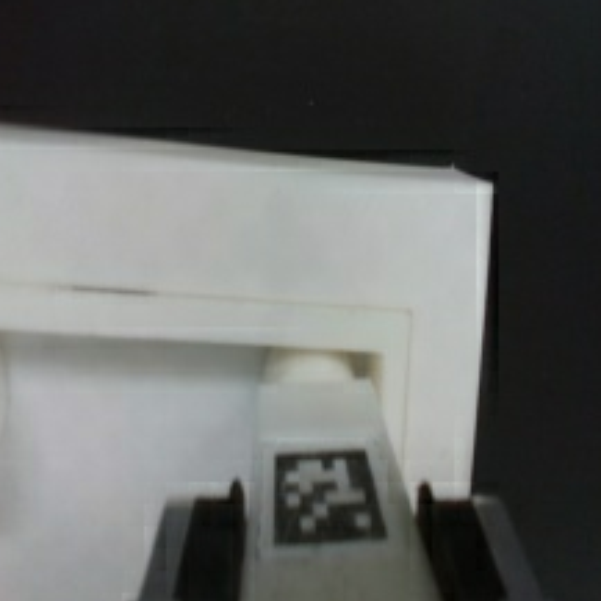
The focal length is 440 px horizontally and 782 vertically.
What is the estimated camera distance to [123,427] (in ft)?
0.49

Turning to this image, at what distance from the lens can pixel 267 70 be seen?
0.14 metres

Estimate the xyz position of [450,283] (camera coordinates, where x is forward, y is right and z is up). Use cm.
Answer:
(11.9, 4.1, 0.3)

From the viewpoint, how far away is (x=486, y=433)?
0.516 ft

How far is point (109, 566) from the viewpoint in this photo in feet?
0.51

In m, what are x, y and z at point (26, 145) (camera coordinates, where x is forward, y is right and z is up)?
(0.109, -0.068, 0.022)

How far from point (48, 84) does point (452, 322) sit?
0.13 m

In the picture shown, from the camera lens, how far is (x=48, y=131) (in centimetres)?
12.4

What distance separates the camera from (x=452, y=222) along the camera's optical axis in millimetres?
117

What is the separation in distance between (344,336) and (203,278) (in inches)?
1.54

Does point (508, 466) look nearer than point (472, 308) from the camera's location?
No

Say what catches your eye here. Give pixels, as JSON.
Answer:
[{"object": "leg", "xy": [328, 508]}]

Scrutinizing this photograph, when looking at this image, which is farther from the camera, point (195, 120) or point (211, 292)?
point (195, 120)

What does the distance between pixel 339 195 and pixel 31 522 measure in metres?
0.12

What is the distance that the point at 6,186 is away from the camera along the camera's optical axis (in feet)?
0.36

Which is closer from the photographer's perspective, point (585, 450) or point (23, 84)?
point (23, 84)

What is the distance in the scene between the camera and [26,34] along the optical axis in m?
0.13

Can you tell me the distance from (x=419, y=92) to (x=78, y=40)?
105 millimetres
